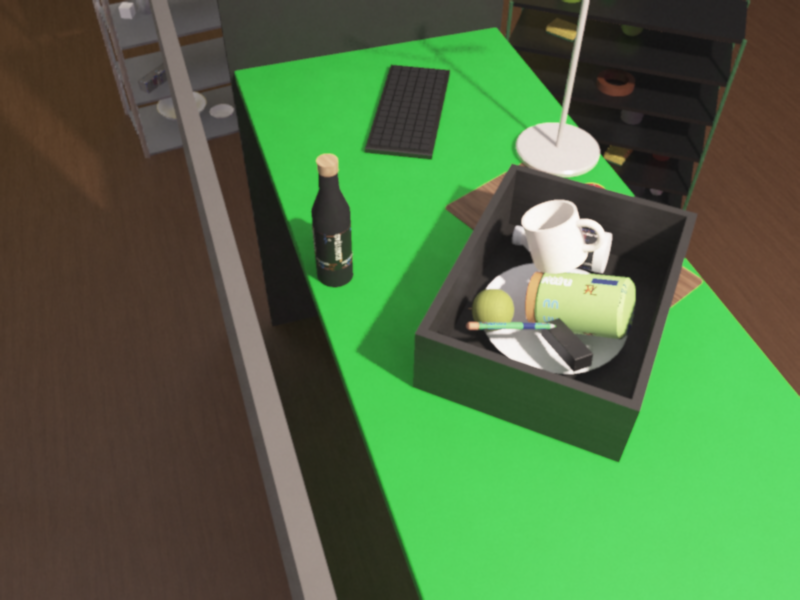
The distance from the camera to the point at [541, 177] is 127.5 cm.
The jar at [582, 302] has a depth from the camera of 111.7 cm.
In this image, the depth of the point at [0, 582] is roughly 179.5 cm.
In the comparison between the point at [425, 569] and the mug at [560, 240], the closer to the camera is the point at [425, 569].
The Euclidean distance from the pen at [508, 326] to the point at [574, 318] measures 11.3 cm.
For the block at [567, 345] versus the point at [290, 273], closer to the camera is the block at [567, 345].
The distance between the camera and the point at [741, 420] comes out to 110.7 cm.
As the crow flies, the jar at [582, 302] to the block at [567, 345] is 7.0 cm.
